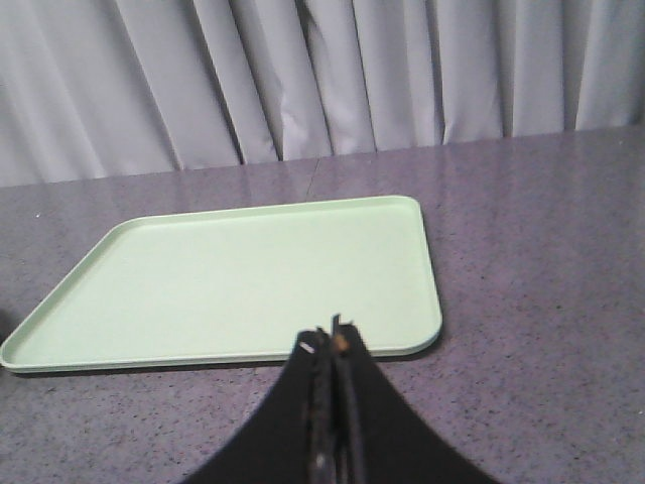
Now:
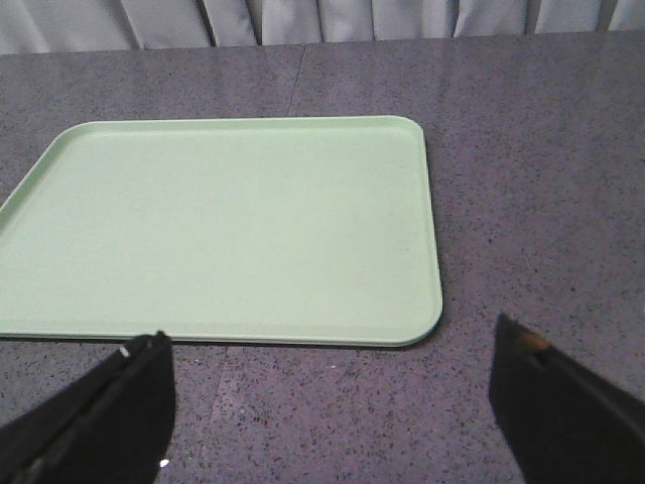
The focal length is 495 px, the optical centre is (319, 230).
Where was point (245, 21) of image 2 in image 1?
[268, 143]
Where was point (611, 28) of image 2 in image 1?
[577, 128]
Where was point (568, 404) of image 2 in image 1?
on the gripper
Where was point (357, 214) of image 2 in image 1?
[366, 266]
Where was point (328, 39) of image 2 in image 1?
[337, 153]
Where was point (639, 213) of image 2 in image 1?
[612, 250]
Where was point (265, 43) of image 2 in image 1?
[285, 159]
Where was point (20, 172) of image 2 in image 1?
[79, 258]
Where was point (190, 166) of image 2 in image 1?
[223, 243]
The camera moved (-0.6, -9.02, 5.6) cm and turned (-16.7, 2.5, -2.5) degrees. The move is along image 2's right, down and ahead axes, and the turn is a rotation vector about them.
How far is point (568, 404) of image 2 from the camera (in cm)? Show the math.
Match in image 1: it moves with the camera, so can't triangulate
Depth ~ 8.3 cm
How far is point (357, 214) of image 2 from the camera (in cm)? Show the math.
Match in image 1: (366, 266)
Lens distortion: small
Corrected for the turn = (366, 266) rotated by (16.7, -2.5, 2.5) degrees = (346, 122)
Parallax in y = 122 - 214 = -92 px
Pixels from centre = 122 - 230 = -108 px
Depth = (focal length * move down - pixels from centre * move ahead) / parallax = (495 * (-9.02) - (-108) * 5.6) / (-92) = (-4464.9 - (-604.8)) / (-92) = -3860.1 / (-92) = 42.0 cm
